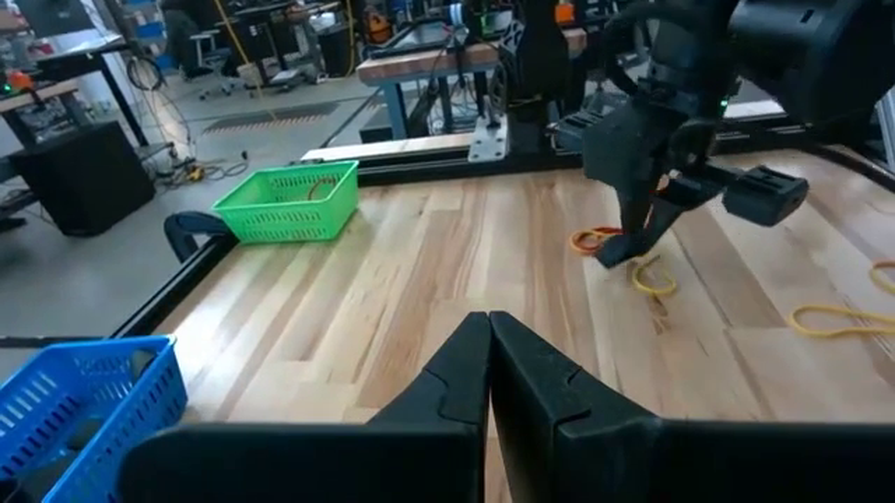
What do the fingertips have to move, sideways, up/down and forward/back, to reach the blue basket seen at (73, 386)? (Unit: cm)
Left: 30.3 centimetres / down: 15.9 centimetres / forward: 19.4 centimetres.

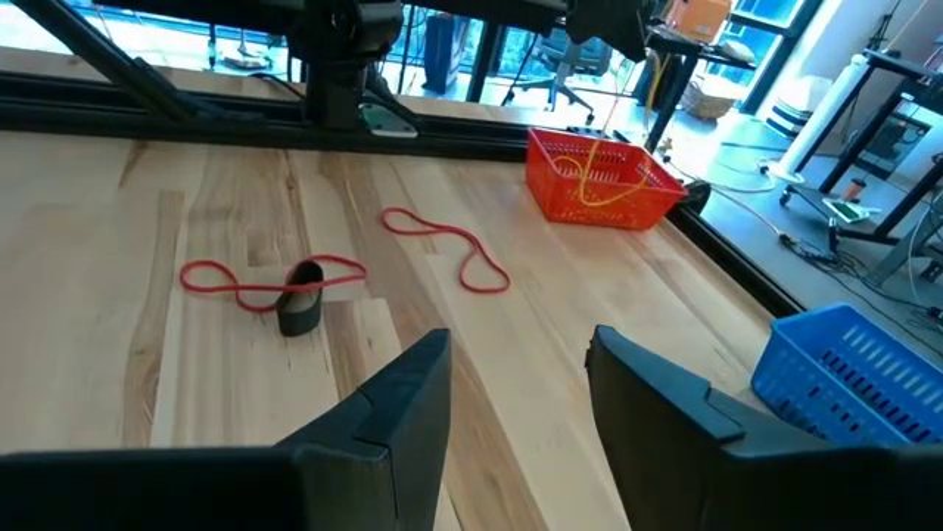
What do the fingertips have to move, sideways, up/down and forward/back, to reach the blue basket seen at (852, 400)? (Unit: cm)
Right: 21.9 centimetres / down: 12.6 centimetres / forward: 15.0 centimetres.

